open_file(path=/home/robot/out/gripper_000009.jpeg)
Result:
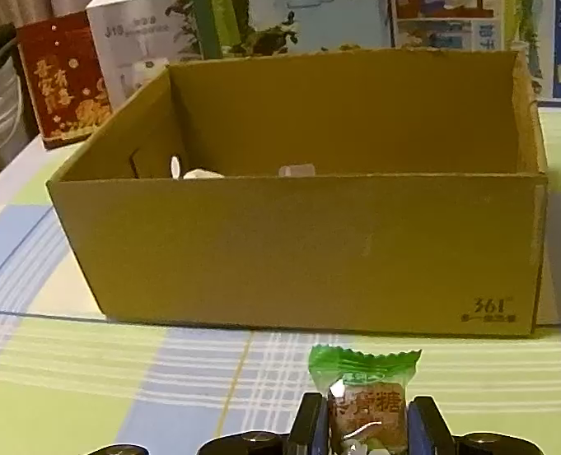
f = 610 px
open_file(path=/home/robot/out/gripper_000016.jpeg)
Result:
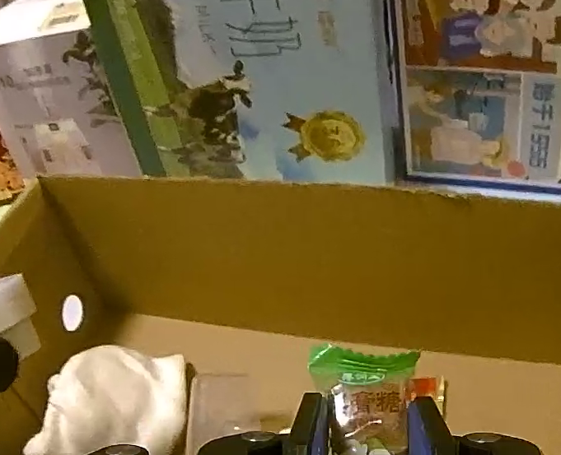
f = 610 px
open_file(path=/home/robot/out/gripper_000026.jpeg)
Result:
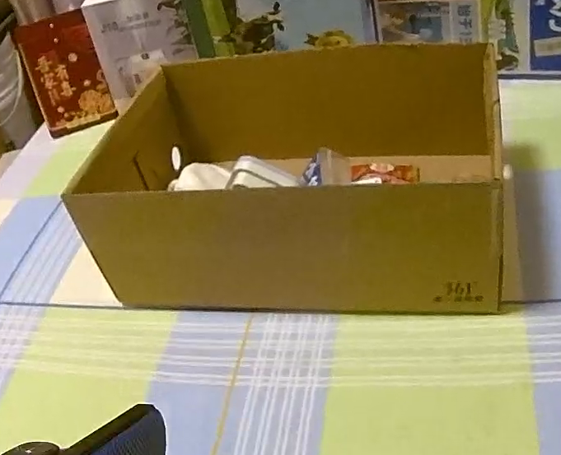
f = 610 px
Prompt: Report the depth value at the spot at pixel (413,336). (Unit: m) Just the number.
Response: 0.461

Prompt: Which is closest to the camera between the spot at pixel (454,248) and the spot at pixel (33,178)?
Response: spot at pixel (454,248)

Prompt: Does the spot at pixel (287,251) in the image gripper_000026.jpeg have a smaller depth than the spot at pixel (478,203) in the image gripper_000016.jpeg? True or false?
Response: False

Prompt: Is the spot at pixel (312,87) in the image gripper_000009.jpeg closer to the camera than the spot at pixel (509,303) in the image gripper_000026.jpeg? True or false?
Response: False

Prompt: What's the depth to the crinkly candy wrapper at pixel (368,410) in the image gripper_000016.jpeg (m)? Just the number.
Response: 0.125

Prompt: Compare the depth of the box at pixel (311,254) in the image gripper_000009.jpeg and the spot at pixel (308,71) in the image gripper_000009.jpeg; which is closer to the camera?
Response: box at pixel (311,254) in the image gripper_000009.jpeg

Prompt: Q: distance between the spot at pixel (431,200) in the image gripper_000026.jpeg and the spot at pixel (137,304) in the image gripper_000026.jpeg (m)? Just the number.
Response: 0.292

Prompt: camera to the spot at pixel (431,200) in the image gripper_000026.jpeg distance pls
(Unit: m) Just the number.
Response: 0.394

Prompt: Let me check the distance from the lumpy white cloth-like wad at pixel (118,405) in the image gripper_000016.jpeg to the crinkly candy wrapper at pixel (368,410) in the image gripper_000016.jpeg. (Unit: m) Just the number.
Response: 0.257

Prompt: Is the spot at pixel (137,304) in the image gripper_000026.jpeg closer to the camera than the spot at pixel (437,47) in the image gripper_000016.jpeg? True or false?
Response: False

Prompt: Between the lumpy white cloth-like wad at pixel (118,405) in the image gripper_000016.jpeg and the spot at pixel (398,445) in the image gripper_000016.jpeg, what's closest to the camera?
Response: spot at pixel (398,445) in the image gripper_000016.jpeg

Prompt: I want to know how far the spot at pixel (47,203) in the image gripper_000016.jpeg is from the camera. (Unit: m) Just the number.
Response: 0.381

